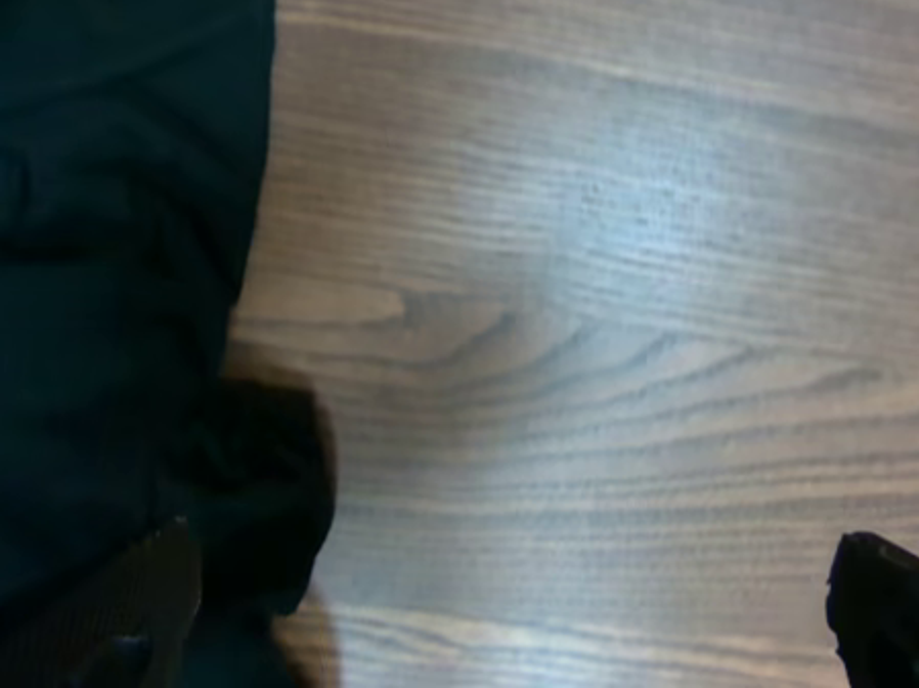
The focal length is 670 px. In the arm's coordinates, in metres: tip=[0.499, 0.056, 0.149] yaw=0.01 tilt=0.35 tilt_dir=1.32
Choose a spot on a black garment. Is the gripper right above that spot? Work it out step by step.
Black garment: at (68, 64)
Going straight down, the gripper lands at: (477, 362)
Offset right in the image ~ -0.128 m
Offset up in the image ~ 0.099 m
Image right, in the arm's axes = (cos(yaw), sin(yaw)) = (cos(0.01), sin(0.01)) = (1.000, 0.010)
Image up, in the arm's axes = (-sin(yaw), cos(yaw)) = (-0.010, 1.000)
Move = offset right * image right + offset up * image up = -0.128 * (1.000, 0.010) + 0.099 * (-0.010, 1.000) = (-0.129, 0.098) m
Target = tip + move = (0.499, 0.056) + (-0.129, 0.098) = (0.370, 0.154) m
Distance to move = sqrt((-0.129)**2 + 0.098**2) = 0.162 m
Lined up (within 0.02 m)? 0.162 >= 0.02, so no
